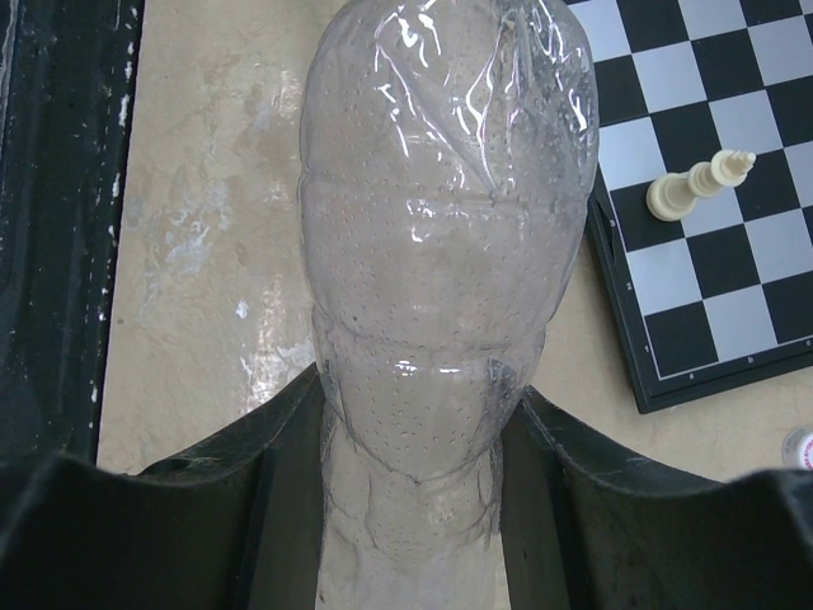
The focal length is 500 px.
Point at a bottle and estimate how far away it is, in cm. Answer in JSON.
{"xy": [450, 115], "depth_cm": 7.6}
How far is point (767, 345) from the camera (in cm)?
27.3
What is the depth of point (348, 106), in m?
0.079
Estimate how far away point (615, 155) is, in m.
0.273
